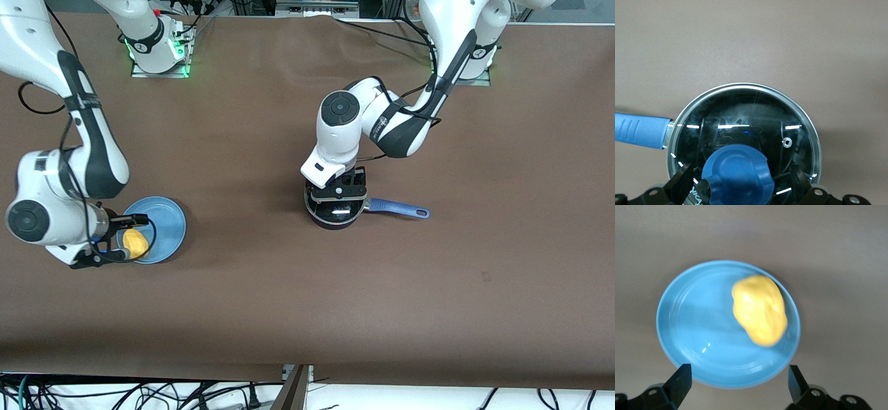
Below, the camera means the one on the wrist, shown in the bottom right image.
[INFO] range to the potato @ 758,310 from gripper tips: 0.063 m.
